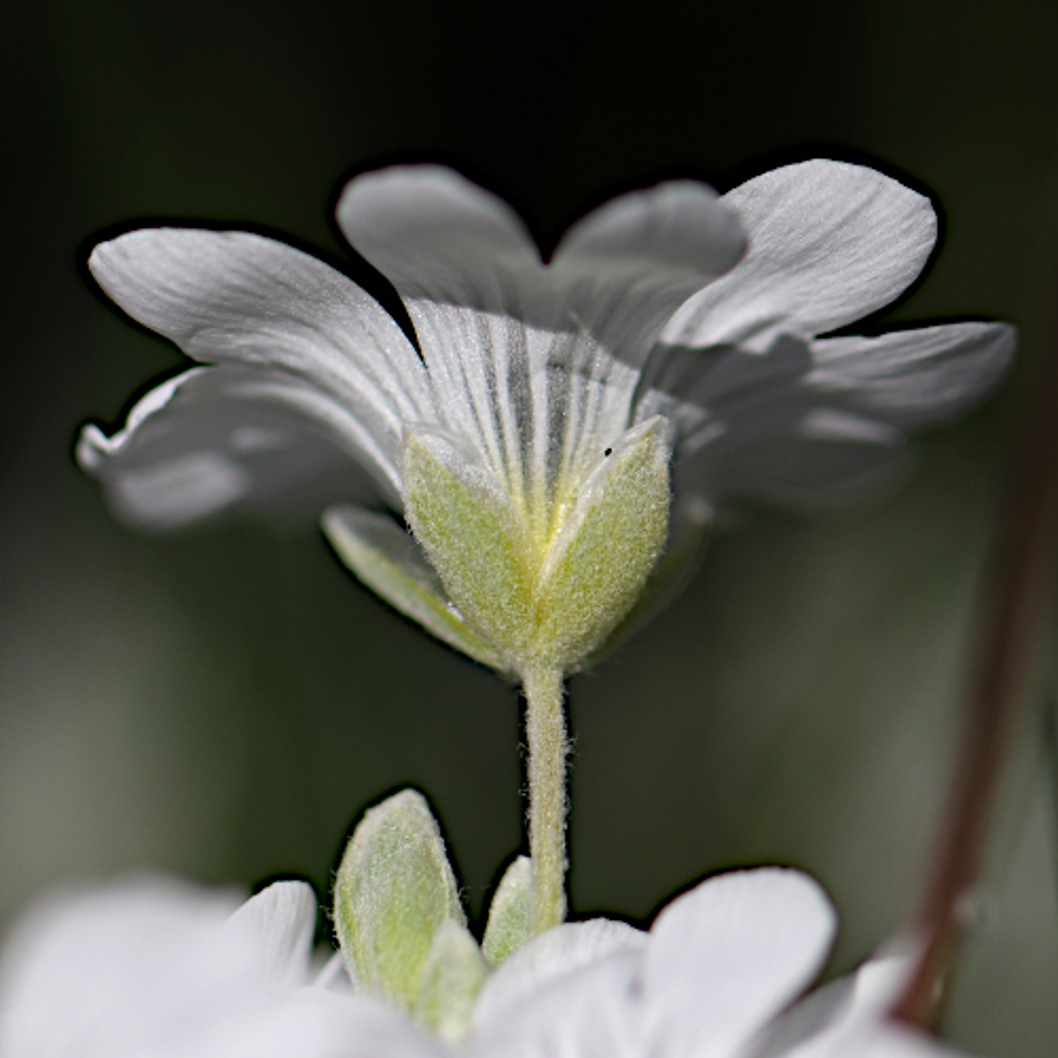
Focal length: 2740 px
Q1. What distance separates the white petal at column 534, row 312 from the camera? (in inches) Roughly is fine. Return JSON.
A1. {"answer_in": 2}

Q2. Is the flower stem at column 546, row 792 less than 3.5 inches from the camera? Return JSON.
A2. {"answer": true}

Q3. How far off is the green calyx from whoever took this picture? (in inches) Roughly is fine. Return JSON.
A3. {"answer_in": 2}

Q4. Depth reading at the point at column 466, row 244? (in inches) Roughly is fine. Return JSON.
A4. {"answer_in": 2}

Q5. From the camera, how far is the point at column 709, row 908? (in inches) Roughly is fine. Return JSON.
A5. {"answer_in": 2}

